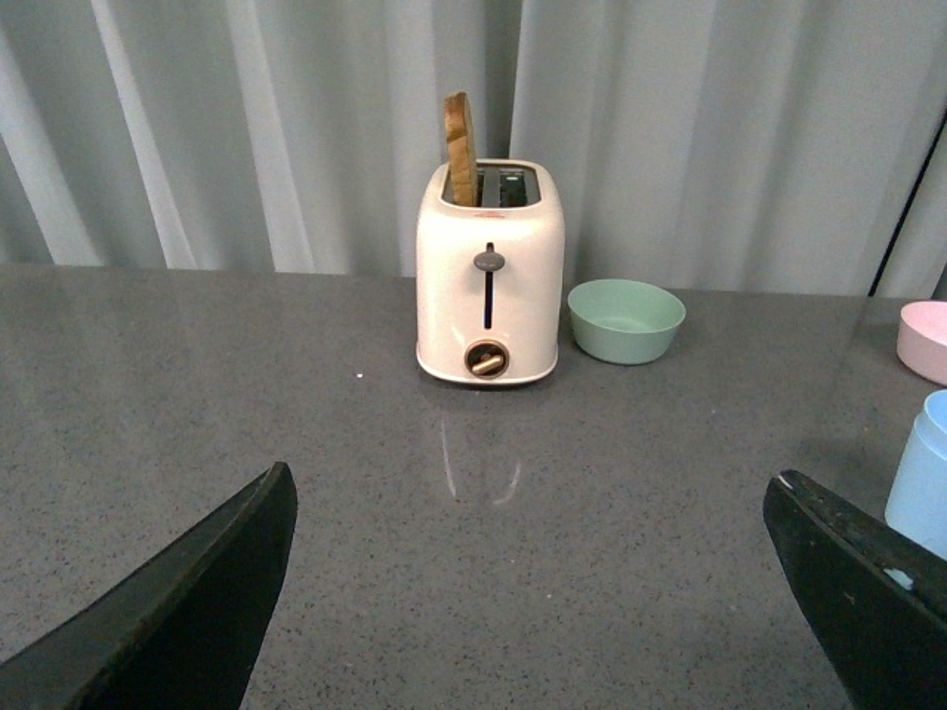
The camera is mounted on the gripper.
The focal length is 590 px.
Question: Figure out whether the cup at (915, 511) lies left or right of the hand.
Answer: right

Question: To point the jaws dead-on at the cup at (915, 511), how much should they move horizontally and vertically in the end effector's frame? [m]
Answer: 0.286 metres right / 0.211 metres down

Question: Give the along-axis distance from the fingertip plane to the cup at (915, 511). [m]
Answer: 0.210 metres

